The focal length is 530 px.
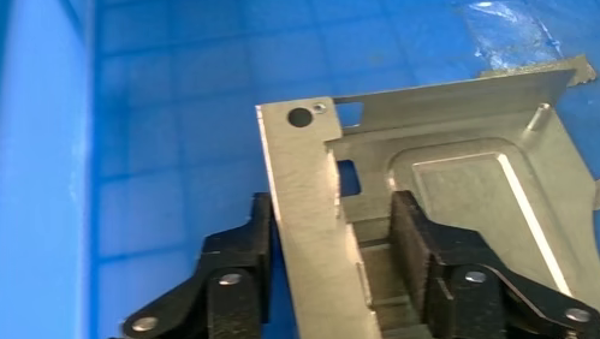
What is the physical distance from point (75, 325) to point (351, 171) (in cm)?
10.5

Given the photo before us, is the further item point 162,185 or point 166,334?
point 162,185

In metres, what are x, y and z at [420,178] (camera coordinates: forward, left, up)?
(0.182, -0.042, -0.003)

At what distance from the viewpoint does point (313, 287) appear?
0.143 meters

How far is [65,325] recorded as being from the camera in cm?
15.9

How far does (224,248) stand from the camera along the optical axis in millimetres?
131

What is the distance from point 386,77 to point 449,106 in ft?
0.133

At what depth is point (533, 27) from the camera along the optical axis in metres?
0.231

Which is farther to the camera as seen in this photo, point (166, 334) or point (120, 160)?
point (120, 160)

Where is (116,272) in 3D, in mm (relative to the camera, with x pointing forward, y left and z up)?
(174, 62, -35)

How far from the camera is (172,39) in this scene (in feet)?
0.755

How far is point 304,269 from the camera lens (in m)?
0.146

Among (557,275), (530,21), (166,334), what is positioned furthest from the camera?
(530,21)

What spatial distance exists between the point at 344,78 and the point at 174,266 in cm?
10.1

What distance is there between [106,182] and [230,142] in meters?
0.048

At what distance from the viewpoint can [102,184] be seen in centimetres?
19.2

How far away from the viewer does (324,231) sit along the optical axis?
15.2 centimetres

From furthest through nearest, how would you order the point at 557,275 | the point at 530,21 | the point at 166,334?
the point at 530,21 > the point at 557,275 > the point at 166,334

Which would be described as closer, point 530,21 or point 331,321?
point 331,321

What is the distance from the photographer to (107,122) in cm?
20.7

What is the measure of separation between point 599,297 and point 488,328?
0.084 metres

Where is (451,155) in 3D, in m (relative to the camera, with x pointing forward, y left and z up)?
(0.187, -0.054, 0.005)

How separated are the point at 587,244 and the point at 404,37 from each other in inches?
4.40
